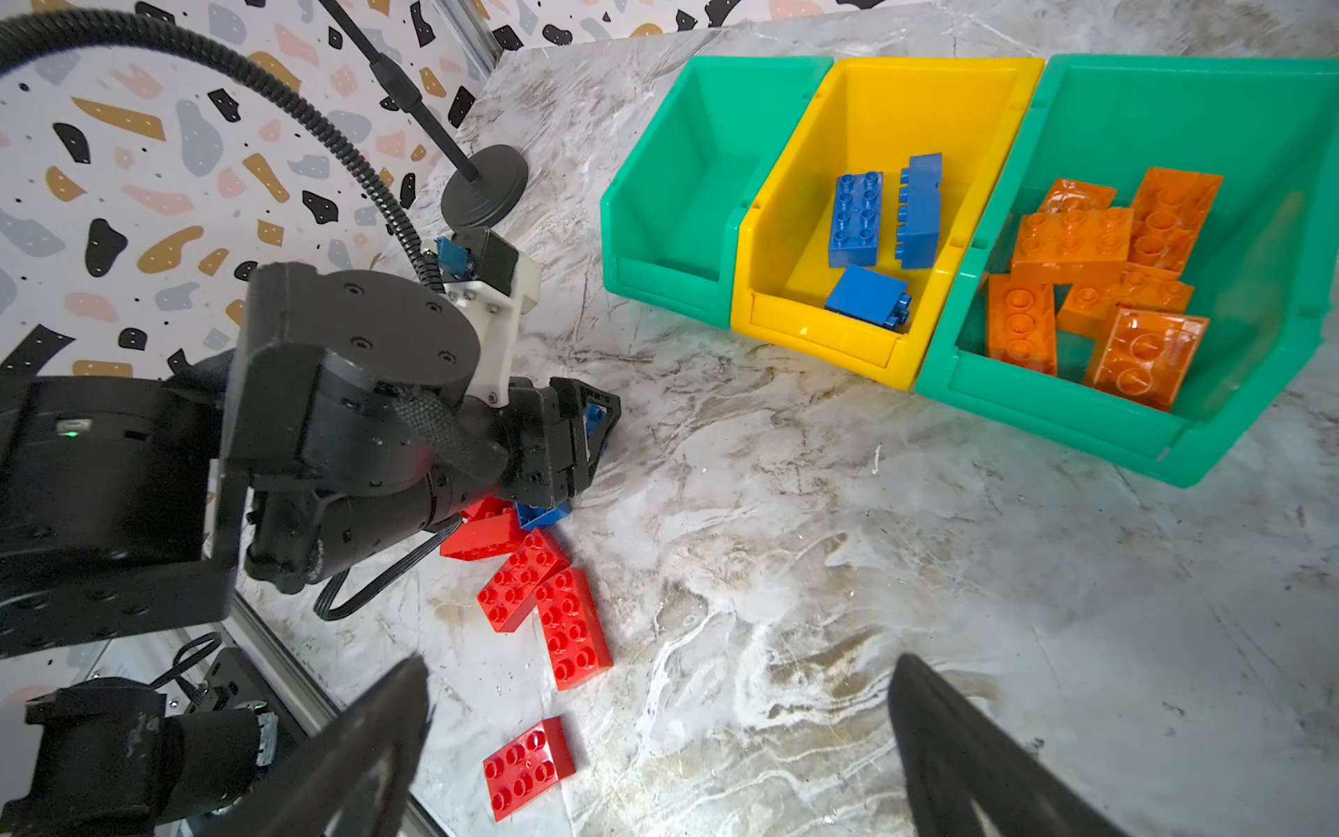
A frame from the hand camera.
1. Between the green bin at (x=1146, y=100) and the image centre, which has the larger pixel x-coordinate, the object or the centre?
the object
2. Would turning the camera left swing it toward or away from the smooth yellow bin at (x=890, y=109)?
away from
